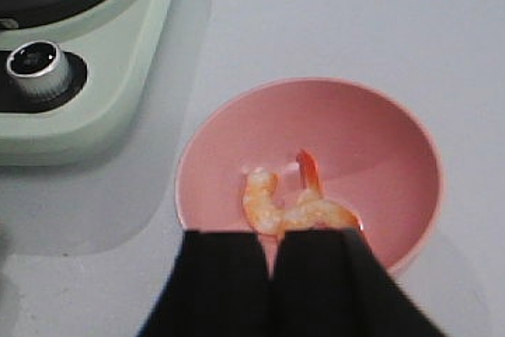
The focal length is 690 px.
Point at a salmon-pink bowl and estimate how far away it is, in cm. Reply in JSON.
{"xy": [372, 149], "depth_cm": 38.9}
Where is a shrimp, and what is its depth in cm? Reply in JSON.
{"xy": [313, 209], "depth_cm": 38.1}
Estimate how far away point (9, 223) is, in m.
0.421
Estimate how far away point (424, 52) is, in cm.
48.6
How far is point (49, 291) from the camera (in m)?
0.389
